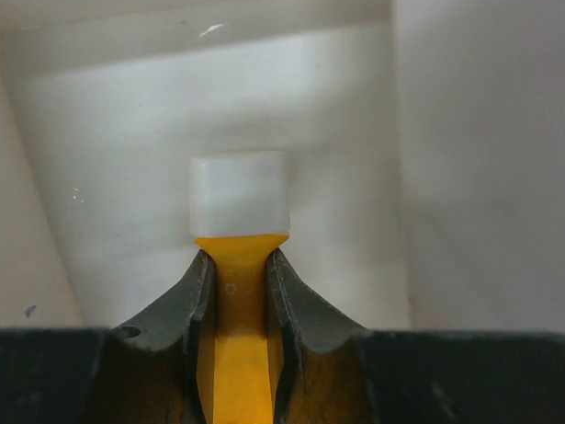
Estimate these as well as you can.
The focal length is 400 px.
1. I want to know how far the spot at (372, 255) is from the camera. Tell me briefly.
I'd say 195 millimeters.
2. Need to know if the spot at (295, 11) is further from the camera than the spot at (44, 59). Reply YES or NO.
YES
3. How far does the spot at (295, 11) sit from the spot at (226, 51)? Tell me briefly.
About 31 millimeters, straight-line.
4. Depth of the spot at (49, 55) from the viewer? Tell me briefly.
About 126 millimeters.
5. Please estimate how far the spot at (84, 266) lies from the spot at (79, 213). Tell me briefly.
roughly 22 millimeters
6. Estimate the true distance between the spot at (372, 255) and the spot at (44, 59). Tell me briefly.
That's roughly 158 millimeters.
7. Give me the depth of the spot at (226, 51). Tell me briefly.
148 millimeters, roughly.
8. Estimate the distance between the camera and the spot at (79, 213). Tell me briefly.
About 145 millimeters.
